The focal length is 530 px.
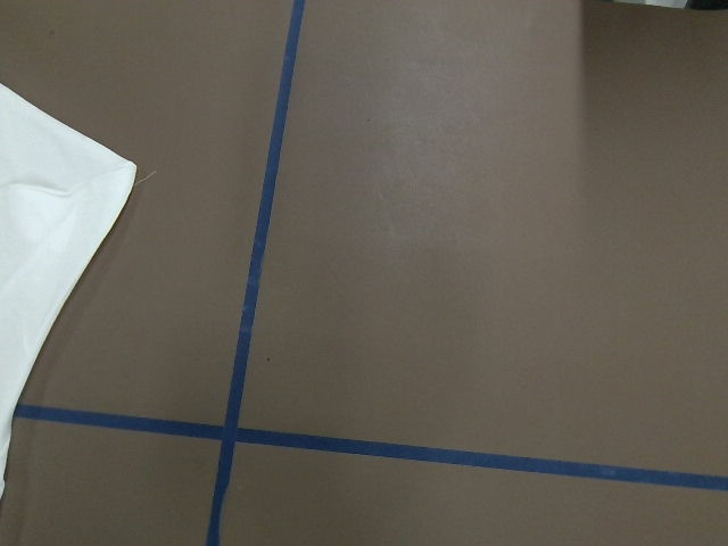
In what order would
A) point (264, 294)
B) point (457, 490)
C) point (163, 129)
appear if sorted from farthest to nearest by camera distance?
point (163, 129) > point (264, 294) > point (457, 490)

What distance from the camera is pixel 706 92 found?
45.0 cm

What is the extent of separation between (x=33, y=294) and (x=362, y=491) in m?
0.297

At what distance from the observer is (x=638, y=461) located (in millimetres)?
386

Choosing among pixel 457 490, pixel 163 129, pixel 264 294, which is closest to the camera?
pixel 457 490

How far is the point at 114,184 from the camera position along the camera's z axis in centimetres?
43.1

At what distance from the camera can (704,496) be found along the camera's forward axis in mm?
380

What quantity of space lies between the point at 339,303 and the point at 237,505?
0.541 feet

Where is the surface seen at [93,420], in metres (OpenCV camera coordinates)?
(-0.204, 0.112, 0.394)

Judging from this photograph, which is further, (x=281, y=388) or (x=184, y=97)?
(x=184, y=97)

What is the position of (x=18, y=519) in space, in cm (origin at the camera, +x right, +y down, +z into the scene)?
(-25.1, 18.0, 37.8)

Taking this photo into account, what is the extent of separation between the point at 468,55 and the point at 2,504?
1.672ft

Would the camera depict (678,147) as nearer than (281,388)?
No

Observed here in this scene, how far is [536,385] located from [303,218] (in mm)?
223

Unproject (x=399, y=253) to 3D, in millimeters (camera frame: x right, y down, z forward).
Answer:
(28, -15, 421)

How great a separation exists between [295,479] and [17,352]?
23.3 centimetres

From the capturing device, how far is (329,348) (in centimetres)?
40.5

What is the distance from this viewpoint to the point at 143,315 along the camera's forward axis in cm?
41.1

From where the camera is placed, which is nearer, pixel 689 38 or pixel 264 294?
pixel 264 294

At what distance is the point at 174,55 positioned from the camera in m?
0.460

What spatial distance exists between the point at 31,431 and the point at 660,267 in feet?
1.641

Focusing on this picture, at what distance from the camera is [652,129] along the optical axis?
1.454 ft

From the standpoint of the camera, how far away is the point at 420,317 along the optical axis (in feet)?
1.344
